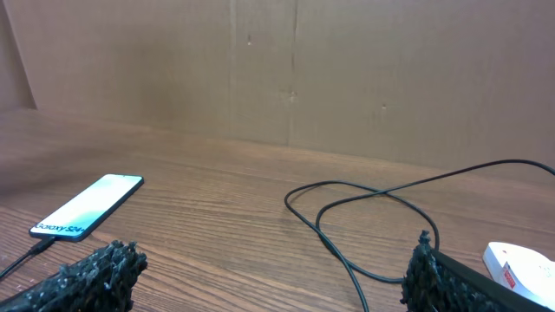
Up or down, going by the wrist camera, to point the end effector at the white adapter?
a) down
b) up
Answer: a)
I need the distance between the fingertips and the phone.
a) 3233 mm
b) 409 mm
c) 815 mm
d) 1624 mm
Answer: b)
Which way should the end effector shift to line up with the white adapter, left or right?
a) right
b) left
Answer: a)
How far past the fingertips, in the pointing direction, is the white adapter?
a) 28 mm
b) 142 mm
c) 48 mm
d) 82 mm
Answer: b)
